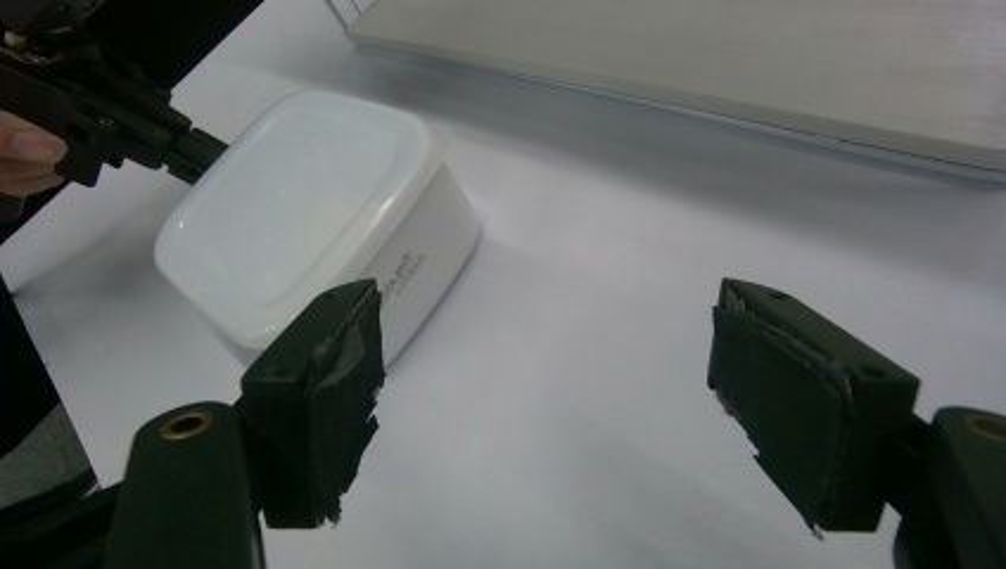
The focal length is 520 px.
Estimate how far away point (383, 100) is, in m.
0.34
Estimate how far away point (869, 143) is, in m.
0.19
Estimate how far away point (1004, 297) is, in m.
0.16
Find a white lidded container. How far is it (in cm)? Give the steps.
Position in the image: (309, 214)
Endpoints: (230, 340), (432, 126)
Apparent span = √((432 − 230)² + (340 − 126)²) = 294 px
Real span ≈ 11.0 cm
Depth = focal length × real span / apparent span = 520 × 11.0 / 294 = 19.5 cm
